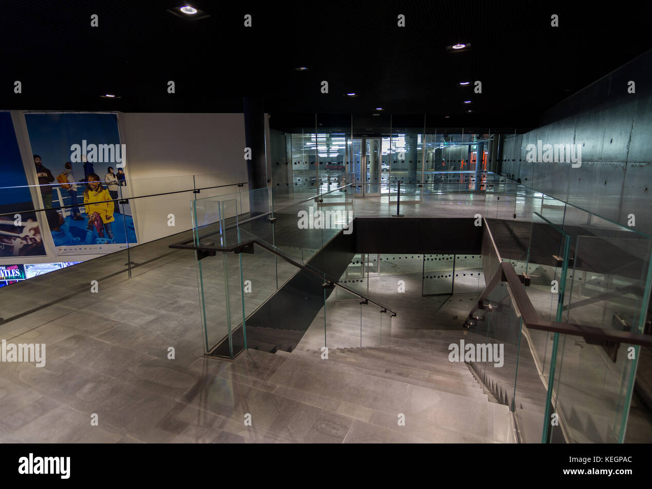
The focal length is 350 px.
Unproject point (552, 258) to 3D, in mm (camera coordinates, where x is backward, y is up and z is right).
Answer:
(-2343, -92, 1535)

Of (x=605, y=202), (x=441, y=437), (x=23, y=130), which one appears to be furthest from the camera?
(x=23, y=130)

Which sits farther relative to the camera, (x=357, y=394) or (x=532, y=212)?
(x=532, y=212)

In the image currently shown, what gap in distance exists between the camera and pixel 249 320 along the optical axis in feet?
12.2

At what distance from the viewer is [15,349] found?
339 centimetres

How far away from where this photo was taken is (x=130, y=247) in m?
6.14

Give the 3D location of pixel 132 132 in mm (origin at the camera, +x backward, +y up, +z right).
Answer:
(-10956, 3565, -6155)

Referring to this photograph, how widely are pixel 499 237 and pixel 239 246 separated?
212 inches

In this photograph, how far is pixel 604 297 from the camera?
1.54 metres

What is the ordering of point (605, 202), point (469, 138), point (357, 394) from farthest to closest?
point (469, 138), point (605, 202), point (357, 394)

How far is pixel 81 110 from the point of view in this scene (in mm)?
10805

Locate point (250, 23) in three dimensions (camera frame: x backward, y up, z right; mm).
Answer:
(-4111, 2634, -895)

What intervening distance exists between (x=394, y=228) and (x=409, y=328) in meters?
3.06

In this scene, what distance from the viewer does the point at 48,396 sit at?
8.95ft

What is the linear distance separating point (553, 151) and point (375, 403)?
11716 mm

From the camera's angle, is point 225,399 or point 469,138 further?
point 469,138

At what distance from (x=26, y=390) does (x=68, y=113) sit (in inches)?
454

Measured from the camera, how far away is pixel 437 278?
1509 centimetres

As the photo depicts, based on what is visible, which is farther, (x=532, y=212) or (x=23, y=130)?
(x=23, y=130)

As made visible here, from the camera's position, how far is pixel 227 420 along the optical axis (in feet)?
7.92

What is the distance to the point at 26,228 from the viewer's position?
4.89 meters

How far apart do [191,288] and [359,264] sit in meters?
9.06

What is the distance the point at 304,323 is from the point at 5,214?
13.1ft
